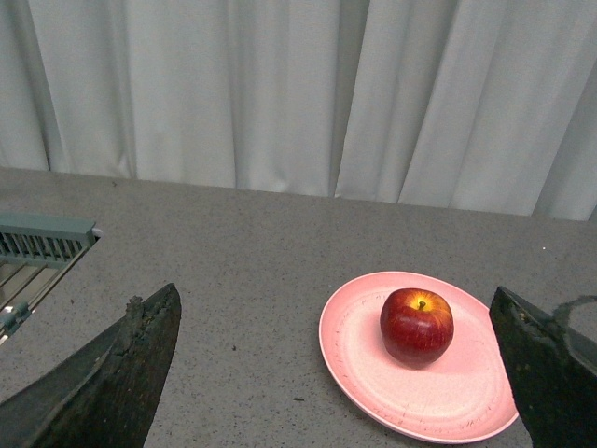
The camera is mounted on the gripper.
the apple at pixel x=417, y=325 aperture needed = 7.4 cm
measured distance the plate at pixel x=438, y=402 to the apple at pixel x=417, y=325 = 8.2 cm
